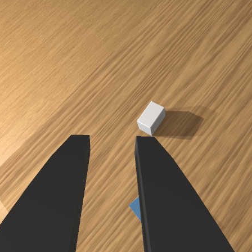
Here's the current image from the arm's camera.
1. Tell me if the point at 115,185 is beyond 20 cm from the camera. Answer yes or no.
yes
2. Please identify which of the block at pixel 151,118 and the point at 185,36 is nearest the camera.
the block at pixel 151,118
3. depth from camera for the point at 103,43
~143.6 cm
